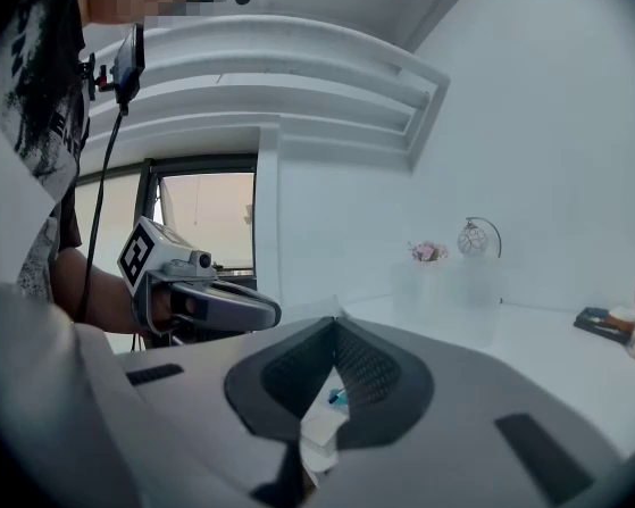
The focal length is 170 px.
(1) What's the camera depth reading for the spot near 449,290?
Solution: 61.2 centimetres
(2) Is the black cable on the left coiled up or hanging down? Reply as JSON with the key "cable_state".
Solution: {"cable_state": "hanging down"}
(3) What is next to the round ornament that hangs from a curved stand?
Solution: A bunch of pink flowers is next to it, on its left.
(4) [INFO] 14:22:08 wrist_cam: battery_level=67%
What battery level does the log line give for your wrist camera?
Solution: The log line gives a battery level of 67%.
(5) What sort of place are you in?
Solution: An indoor room with white walls
